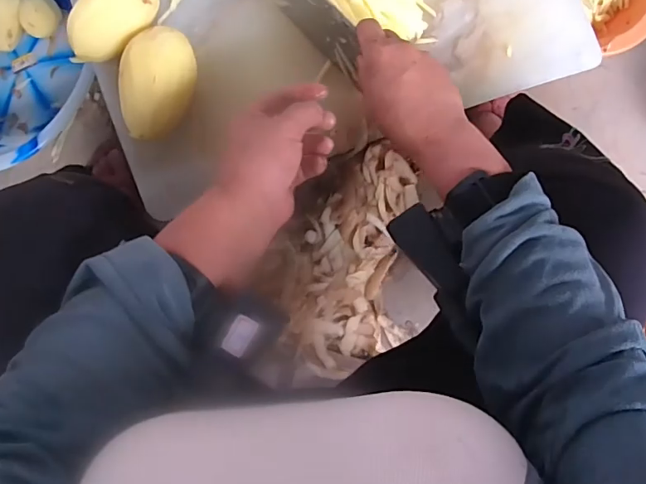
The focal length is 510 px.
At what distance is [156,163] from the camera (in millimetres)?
481

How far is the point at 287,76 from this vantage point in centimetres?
48.3

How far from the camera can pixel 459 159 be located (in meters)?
0.350

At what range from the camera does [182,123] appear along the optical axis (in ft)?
1.551

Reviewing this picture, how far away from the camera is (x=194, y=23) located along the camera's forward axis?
0.479m

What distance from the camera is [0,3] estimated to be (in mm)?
635

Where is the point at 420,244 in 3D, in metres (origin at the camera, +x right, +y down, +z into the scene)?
(0.073, 0.002, 0.375)

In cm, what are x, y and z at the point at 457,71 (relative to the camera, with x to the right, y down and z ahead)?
(14.5, -18.1, 50.8)

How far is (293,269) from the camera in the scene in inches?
27.96

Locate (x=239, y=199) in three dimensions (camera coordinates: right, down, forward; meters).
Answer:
(-0.053, -0.027, 0.323)

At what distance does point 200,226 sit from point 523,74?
405 mm

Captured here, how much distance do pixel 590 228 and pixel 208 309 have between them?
0.318 metres

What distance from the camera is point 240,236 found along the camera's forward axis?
0.325 m

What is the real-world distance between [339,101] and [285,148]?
0.626ft

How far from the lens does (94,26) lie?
0.418 m

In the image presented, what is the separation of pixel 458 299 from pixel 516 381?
0.078 metres
